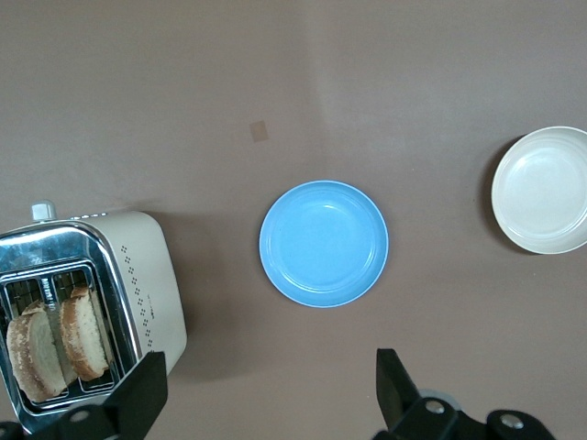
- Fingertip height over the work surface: 40.7 centimetres
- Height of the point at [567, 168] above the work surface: 2.0 centimetres
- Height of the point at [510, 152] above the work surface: 1.8 centimetres
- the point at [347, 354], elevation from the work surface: 0.0 centimetres
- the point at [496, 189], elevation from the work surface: 1.5 centimetres
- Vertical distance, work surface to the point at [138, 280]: 13.6 centimetres
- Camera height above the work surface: 56.5 centimetres
